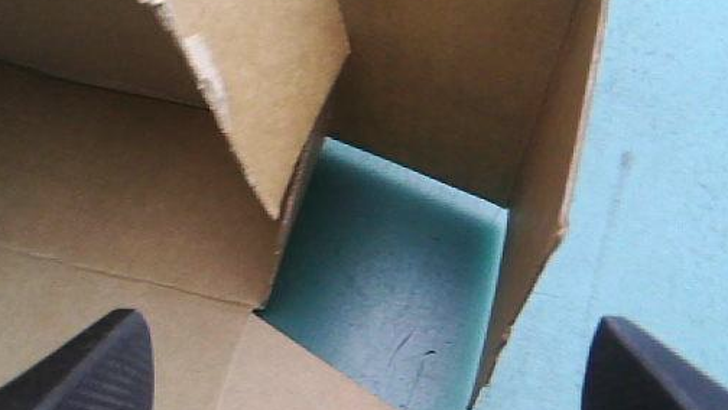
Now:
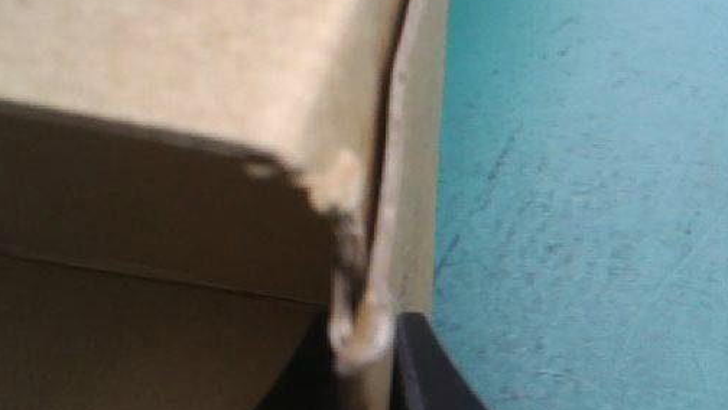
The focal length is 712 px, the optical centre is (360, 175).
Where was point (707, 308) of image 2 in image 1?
hidden
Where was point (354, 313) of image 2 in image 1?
moved
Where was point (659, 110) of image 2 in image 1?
out of view
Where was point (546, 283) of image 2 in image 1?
hidden
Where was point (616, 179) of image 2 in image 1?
hidden
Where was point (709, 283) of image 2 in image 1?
hidden
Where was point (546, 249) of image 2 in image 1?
hidden
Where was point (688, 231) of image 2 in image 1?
hidden
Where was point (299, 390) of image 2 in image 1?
on the gripper
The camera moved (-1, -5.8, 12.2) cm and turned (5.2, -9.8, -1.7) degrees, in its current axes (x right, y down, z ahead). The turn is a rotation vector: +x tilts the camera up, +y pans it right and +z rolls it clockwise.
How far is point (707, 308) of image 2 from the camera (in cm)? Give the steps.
In image 1: hidden, so can't triangulate
Depth by eye ≈ 26.3 cm
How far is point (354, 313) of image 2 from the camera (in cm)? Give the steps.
In image 1: it moved, so can't triangulate
Depth by eye ≈ 9.0 cm
